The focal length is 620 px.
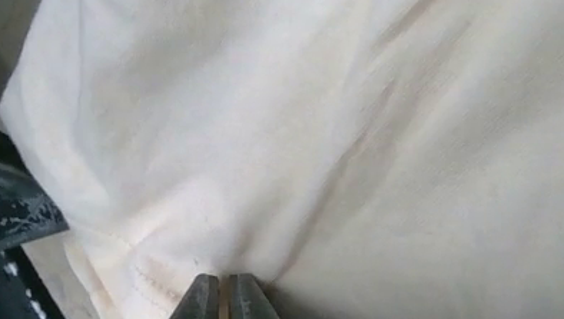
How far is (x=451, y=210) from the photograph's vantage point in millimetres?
101

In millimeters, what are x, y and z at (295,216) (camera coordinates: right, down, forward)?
(2, 11, 123)

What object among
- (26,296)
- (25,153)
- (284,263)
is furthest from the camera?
(26,296)

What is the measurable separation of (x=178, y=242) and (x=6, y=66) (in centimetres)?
9.9

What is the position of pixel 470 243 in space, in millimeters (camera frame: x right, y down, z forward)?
(30, 14, 100)

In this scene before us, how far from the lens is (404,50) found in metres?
0.097

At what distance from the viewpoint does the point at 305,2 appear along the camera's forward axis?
108 millimetres

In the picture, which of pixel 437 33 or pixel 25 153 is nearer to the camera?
pixel 437 33

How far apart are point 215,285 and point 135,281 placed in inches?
1.60

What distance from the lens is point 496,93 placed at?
9.0cm

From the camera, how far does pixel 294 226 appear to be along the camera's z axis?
0.407 ft

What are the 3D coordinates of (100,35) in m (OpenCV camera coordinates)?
(-0.039, -0.026, 0.133)

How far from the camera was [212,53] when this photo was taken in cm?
12.4

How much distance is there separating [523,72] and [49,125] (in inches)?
4.46

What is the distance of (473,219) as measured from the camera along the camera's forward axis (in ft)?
0.323

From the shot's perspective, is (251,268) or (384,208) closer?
(384,208)

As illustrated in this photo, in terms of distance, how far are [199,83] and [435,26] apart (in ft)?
0.171

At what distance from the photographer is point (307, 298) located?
0.427 feet

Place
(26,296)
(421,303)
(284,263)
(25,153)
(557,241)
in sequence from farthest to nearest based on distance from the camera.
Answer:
1. (26,296)
2. (25,153)
3. (284,263)
4. (421,303)
5. (557,241)

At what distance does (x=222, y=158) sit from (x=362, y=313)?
4.3 cm

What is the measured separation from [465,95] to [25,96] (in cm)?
11.3

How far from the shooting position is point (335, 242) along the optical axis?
0.393 feet

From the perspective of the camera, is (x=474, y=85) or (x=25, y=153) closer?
(x=474, y=85)
